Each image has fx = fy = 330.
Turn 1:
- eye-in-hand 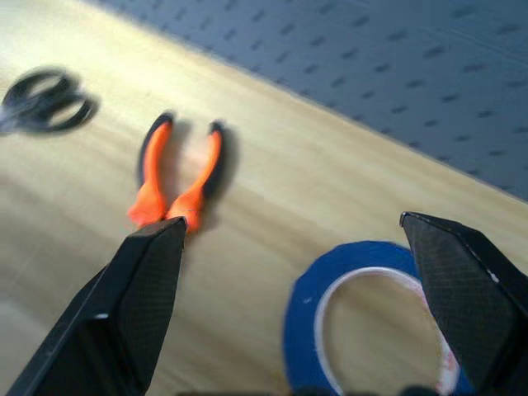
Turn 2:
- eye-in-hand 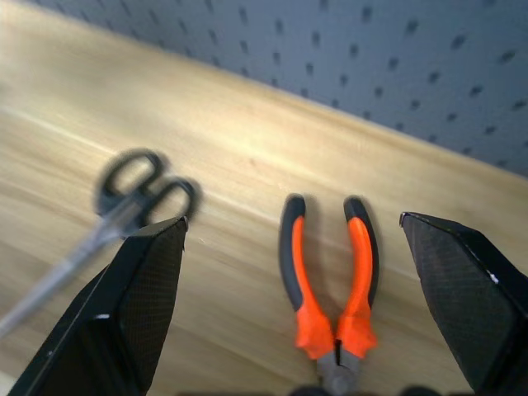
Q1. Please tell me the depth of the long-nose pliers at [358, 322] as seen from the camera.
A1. About 17.3 cm

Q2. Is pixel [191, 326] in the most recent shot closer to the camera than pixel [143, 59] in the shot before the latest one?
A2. Yes

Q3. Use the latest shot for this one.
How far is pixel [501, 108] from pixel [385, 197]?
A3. About 8.8 cm

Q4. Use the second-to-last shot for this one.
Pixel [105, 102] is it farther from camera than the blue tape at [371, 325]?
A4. Yes

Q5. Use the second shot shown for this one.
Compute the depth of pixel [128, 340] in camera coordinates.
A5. About 6.4 cm

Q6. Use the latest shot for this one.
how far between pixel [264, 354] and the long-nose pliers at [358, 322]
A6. About 5.7 cm

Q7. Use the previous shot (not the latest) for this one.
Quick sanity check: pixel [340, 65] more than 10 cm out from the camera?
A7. Yes

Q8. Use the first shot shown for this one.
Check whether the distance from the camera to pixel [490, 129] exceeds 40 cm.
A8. No

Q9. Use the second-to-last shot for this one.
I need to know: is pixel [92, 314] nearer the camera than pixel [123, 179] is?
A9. Yes

